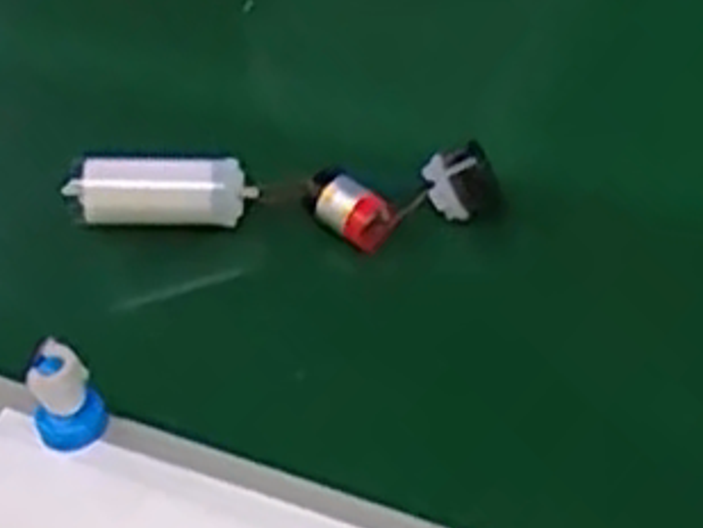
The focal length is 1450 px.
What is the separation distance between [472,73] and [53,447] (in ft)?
2.113

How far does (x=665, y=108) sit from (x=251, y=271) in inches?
24.18

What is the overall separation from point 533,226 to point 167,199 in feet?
2.100

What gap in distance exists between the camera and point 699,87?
1.020 meters

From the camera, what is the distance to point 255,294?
0.484 m

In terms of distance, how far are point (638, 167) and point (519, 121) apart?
9.3 centimetres

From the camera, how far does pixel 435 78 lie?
3.215 feet

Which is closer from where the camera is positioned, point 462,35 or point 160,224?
point 160,224

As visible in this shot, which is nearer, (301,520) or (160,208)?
(301,520)

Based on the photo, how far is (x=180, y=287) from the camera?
48.2cm

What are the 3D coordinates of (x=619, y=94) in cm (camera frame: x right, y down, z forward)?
(19.0, -12.0, 101.7)

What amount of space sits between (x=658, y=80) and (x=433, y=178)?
0.616 m

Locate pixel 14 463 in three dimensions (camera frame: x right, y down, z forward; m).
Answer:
(-0.090, 0.053, 0.390)

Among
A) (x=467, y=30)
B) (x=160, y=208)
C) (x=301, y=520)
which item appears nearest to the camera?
(x=301, y=520)

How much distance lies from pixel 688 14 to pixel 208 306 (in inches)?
23.95

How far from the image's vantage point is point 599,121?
102.8 centimetres

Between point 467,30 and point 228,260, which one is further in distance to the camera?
point 467,30

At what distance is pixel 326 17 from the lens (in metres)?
0.927

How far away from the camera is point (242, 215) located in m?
0.459

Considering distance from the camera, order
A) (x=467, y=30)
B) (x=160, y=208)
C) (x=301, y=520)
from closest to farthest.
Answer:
(x=301, y=520)
(x=160, y=208)
(x=467, y=30)

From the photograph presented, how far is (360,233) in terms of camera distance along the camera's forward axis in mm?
434

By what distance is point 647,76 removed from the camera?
3.305 feet

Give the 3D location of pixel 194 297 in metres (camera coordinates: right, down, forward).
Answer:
(-0.053, 0.011, 0.486)
